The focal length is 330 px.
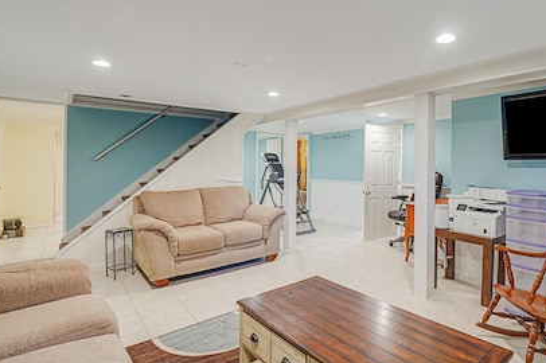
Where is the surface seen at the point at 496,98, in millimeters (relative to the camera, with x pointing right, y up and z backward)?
(2330, 860, -3013)

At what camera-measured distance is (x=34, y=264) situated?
2.36m

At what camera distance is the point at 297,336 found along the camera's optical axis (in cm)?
164

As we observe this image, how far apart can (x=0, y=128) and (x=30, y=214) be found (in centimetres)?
171

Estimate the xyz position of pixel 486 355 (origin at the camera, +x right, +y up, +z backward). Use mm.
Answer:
(951, -775, -1343)

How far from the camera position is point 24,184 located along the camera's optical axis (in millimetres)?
7324

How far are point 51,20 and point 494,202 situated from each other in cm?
384

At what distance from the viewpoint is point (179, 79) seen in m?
3.39

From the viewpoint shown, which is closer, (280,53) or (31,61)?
(280,53)

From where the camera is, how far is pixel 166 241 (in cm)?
381

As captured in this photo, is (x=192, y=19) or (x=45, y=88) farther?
(x=45, y=88)

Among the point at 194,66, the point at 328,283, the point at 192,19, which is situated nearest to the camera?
the point at 192,19

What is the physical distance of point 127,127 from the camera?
5262 millimetres

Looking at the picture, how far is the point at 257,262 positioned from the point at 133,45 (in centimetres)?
300

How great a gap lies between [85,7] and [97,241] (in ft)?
10.6

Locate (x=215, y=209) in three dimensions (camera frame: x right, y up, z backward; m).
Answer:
(-0.73, -0.37, -4.76)

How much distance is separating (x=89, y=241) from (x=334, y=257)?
3077 mm

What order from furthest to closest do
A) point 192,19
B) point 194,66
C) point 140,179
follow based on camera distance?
point 140,179
point 194,66
point 192,19

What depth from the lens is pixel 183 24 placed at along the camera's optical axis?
2035 mm

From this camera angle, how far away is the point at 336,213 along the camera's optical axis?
23.4 ft

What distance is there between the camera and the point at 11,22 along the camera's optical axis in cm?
218

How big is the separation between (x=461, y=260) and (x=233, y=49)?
327 cm

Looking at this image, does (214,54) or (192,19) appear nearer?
(192,19)
